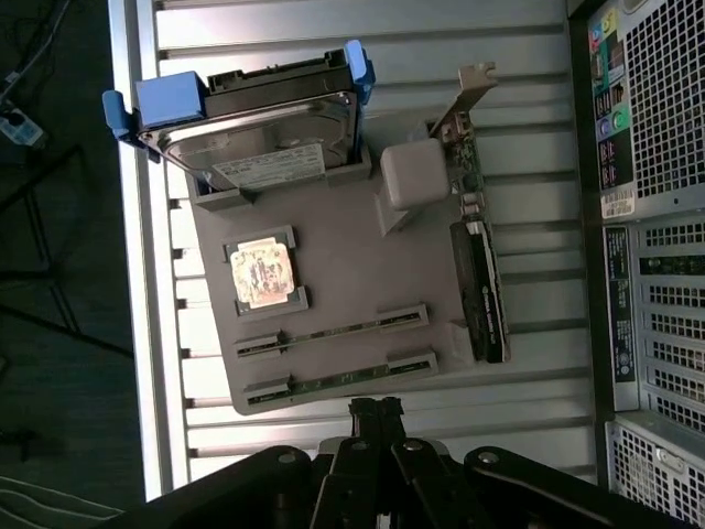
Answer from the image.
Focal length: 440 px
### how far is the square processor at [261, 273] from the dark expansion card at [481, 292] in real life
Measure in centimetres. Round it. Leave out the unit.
16

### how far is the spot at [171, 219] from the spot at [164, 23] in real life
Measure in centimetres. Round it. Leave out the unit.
16

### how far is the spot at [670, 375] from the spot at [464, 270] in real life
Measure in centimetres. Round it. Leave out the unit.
16

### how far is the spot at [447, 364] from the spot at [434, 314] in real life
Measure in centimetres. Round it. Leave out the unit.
4

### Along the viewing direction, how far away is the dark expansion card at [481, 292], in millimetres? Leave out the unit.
266

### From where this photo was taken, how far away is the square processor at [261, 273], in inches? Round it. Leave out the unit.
13

